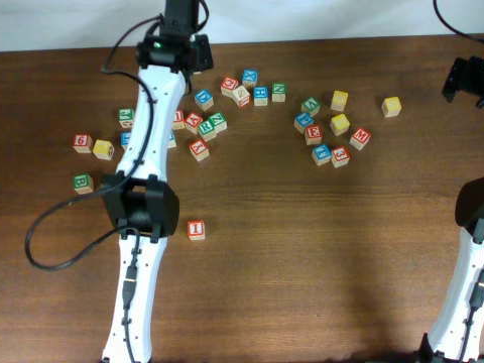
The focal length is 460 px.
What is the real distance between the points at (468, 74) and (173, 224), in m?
0.540
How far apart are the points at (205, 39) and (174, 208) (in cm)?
35.2
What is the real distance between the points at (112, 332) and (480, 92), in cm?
69.2
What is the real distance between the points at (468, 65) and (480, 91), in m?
0.051
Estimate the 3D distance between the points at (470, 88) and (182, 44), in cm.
47.1
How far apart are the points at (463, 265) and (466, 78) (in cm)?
31.6
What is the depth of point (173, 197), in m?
0.689
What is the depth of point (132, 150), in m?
0.654
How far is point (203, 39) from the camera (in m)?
0.870
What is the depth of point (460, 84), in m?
0.761
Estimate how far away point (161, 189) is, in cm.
63.2
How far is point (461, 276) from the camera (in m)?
0.654
